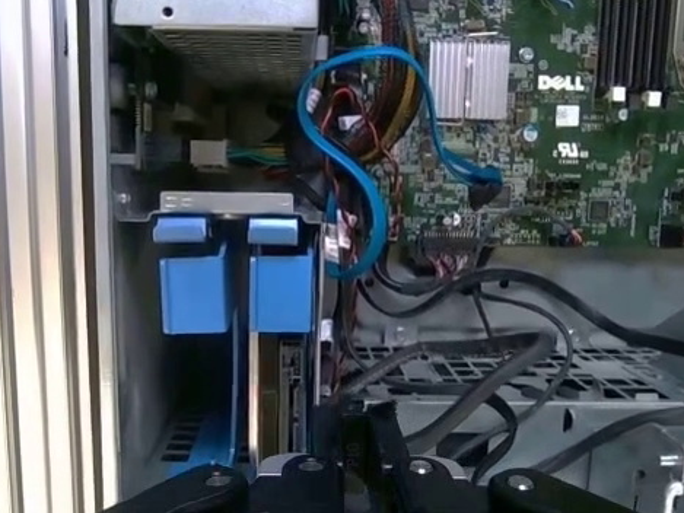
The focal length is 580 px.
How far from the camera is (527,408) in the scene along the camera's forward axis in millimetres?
271

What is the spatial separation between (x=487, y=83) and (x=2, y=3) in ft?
0.901

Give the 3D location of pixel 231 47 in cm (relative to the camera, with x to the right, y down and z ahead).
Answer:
(-3.9, -7.3, 19.8)

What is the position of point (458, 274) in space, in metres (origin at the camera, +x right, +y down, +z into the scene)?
(0.066, 0.010, 0.336)

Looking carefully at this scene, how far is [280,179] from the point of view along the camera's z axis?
10.76 inches

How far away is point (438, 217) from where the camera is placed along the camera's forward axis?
1.101ft

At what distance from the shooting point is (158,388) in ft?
0.838

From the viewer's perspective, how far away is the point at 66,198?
1.065 ft

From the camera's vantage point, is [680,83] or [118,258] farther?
[680,83]

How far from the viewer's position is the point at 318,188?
28.1cm

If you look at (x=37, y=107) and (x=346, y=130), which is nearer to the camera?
(x=346, y=130)

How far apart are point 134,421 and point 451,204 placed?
20.6cm

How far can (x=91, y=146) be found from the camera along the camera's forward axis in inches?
6.78

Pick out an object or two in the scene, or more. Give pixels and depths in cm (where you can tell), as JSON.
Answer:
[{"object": "disk", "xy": [271, 397], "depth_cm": 20.5}, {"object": "blue wire", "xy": [343, 159]}]

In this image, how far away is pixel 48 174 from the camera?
1.057 ft

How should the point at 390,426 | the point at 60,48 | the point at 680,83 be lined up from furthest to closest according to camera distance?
the point at 680,83
the point at 60,48
the point at 390,426

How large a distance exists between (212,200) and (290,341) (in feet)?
0.185

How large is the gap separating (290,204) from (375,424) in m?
0.083
